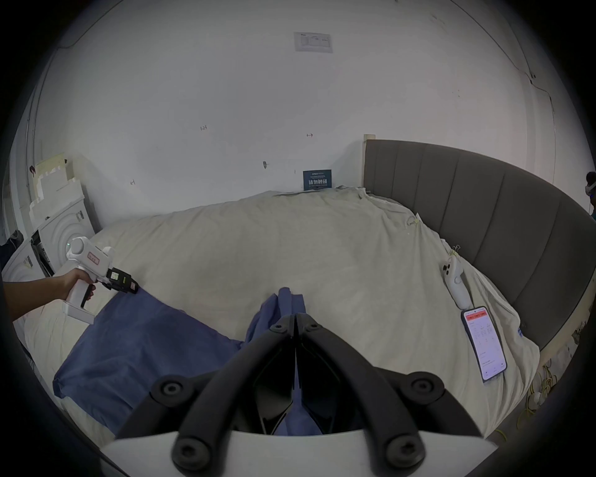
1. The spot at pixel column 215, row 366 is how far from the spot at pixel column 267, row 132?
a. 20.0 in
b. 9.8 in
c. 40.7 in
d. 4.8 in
c
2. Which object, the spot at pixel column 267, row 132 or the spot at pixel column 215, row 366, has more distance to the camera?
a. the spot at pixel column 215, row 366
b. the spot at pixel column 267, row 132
b
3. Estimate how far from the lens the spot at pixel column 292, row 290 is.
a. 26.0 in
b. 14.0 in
b
